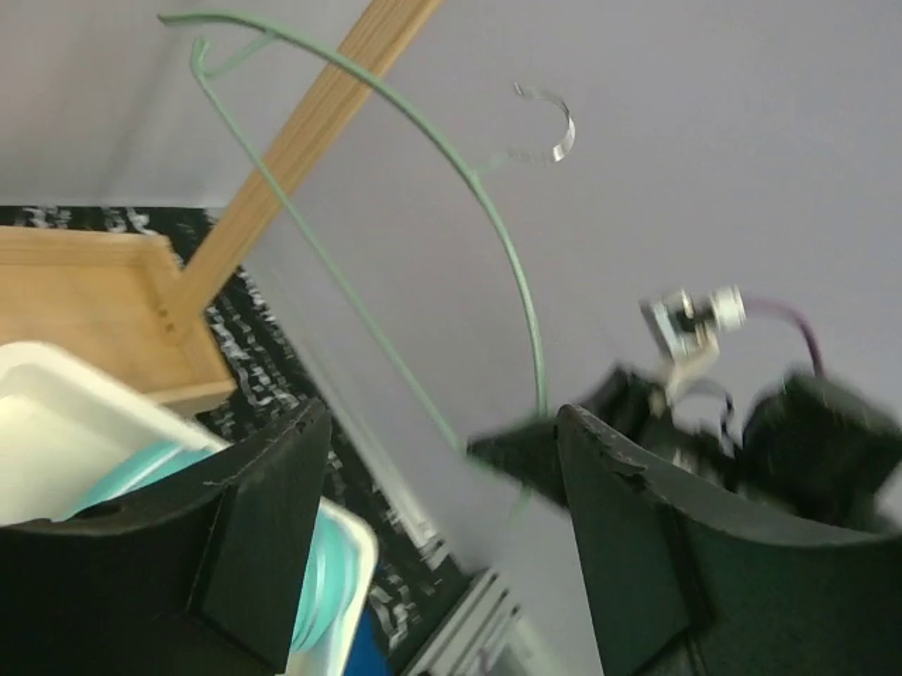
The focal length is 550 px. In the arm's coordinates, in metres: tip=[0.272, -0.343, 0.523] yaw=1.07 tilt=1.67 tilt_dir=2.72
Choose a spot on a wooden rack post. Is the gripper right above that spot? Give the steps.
Wooden rack post: pixel (389, 24)
Spot straight below the gripper: below the image
Gap right in the image ≈ -0.041 m
Gap up in the image ≈ 0.415 m
Image right, in the arm's axes = (cos(yaw), sin(yaw)) = (cos(1.07), sin(1.07)) = (0.480, 0.877)
Image up, in the arm's axes = (-sin(yaw), cos(yaw)) = (-0.877, 0.480)
Move = gap right × image right + gap up × image up = -0.041 × (0.480, 0.877) + 0.415 × (-0.877, 0.480) = (-0.384, 0.163) m
New position = tip + move = (0.272, -0.343) + (-0.384, 0.163) = (-0.112, -0.180) m
Distance to move = √((-0.384)² + 0.163²) = 0.417 m
Lined up (within 0.02 m)? 0.417 ≥ 0.02, so no
